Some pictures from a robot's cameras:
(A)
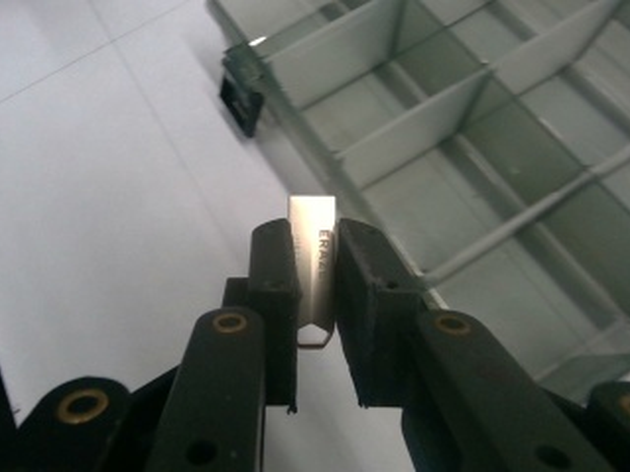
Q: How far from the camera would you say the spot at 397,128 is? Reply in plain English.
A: From the viewpoint of this photo, the spot at 397,128 is 15.0 centimeters away.
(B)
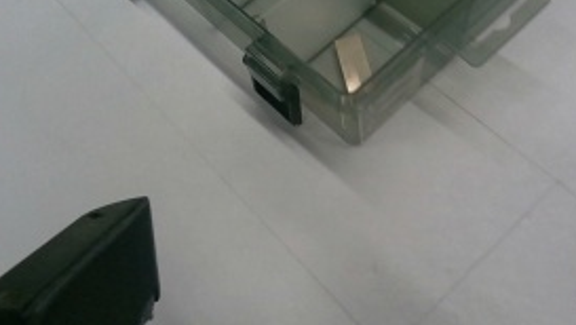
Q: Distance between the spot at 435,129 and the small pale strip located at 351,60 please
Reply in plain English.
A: The actual distance between the spot at 435,129 and the small pale strip located at 351,60 is close to 4.8 centimeters.
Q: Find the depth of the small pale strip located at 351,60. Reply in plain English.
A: The depth of the small pale strip located at 351,60 is 20.3 centimeters.
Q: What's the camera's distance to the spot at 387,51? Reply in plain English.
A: Seen from the camera, the spot at 387,51 lies at a depth of 20.5 centimeters.
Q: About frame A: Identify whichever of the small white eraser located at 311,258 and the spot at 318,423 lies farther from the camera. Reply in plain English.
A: Comparing how far the small white eraser located at 311,258 and the spot at 318,423 are from the camera, the farther is the spot at 318,423.
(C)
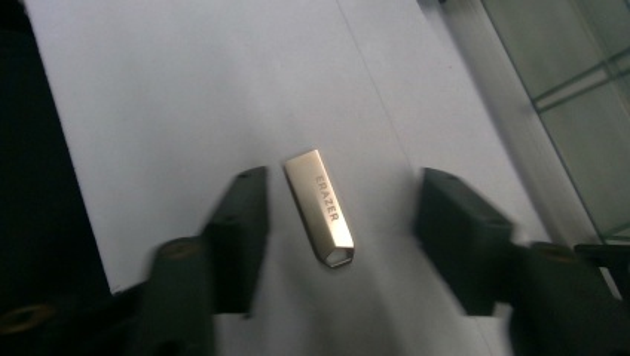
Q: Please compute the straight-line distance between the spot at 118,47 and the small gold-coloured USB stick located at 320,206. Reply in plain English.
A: The small gold-coloured USB stick located at 320,206 lies at a distance from the spot at 118,47 of about 9.3 centimeters.
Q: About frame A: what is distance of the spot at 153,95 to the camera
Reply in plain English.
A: The spot at 153,95 appears at a camera distance of 20.3 centimeters.
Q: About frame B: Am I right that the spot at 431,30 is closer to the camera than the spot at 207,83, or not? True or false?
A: True
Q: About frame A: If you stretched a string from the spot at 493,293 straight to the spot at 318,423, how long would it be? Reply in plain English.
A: As the crow flies, the spot at 493,293 to the spot at 318,423 is 8.2 centimeters.
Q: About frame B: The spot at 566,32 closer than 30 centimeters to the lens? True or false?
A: True
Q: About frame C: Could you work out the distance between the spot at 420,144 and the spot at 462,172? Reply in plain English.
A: The spot at 462,172 lies at a distance from the spot at 420,144 of about 1.7 centimeters.
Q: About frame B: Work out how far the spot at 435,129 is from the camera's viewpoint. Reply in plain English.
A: The z-distance from the camera to the spot at 435,129 is 18.6 centimeters.
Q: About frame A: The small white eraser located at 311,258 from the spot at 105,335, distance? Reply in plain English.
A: The vector from the small white eraser located at 311,258 to the spot at 105,335 has a length of 11.2 centimeters.
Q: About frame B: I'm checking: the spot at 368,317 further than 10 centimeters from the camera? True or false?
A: True
